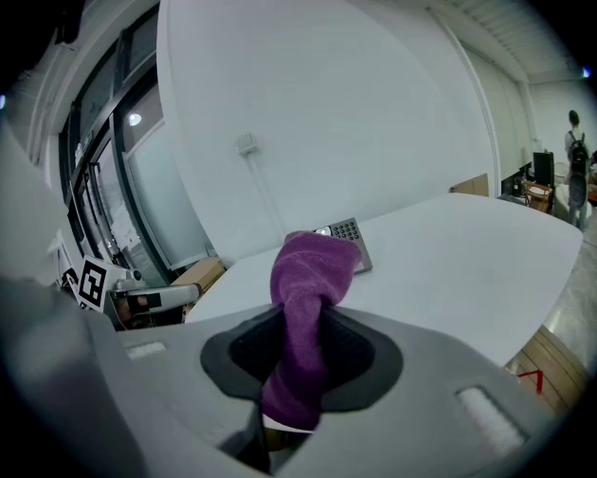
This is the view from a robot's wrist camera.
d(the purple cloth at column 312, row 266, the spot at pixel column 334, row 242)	2.6 cm
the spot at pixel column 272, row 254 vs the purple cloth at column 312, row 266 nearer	The purple cloth at column 312, row 266
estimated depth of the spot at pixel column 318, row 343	9.5 cm
